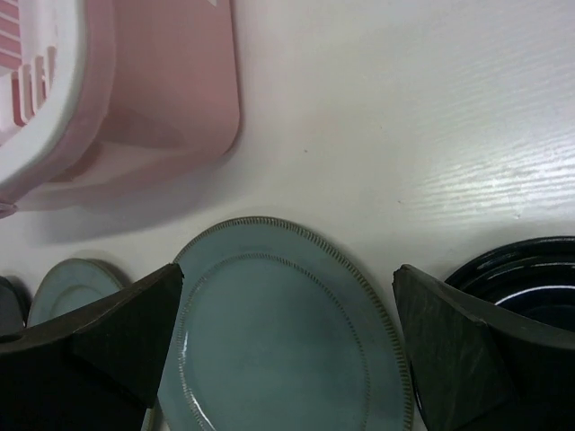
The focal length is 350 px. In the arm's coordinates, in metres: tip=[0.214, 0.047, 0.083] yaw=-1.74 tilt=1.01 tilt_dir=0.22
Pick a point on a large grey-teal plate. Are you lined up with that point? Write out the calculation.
Large grey-teal plate: at (286, 345)
Spot straight below the gripper: (362, 258)
Error right in the image: about -0.056 m
Error up in the image: about -0.063 m
Image right, in the arm's axes = (cos(yaw), sin(yaw)) = (cos(-1.74), sin(-1.74)) = (-0.168, -0.986)
Image up, in the arm's axes = (-sin(yaw), cos(yaw)) = (0.986, -0.168)
Move = error right * image right + error up * image up = -0.056 * (-0.168, -0.986) + (-0.063) * (0.986, -0.168) = (-0.053, 0.066) m
Goal = tip + move = (0.214, 0.047) + (-0.053, 0.066) = (0.161, 0.113) m
Distance to move = sqrt((-0.053)^2 + 0.066^2) = 0.085 m
Lined up (within 0.02 m)? 0.085 >= 0.02, so no
